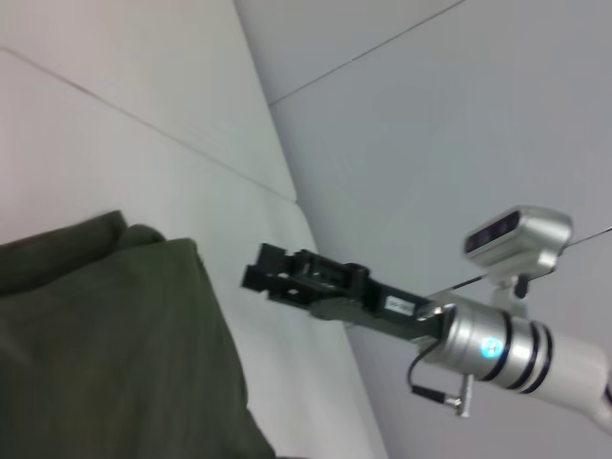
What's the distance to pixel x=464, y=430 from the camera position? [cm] 77.7 cm
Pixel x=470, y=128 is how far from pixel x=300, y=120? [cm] 25.7 cm
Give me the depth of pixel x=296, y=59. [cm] 92.2 cm
